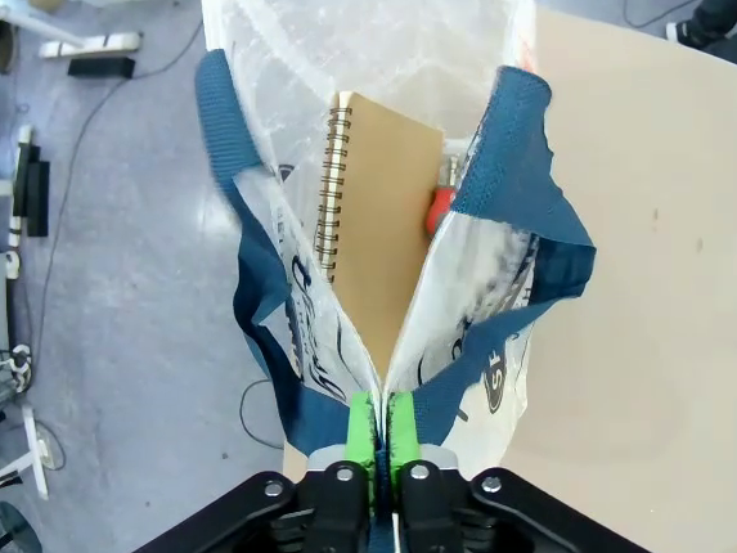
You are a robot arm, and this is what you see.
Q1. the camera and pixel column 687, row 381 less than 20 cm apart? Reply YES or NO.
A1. NO

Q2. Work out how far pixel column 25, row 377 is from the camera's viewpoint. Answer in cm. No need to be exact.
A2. Around 146 cm

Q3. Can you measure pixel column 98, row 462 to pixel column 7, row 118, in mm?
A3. Around 1421 mm

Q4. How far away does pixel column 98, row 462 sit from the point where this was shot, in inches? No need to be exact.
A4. Around 59 in

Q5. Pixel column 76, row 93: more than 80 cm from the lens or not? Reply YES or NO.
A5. YES

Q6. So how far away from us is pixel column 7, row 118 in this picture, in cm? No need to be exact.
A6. Around 140 cm

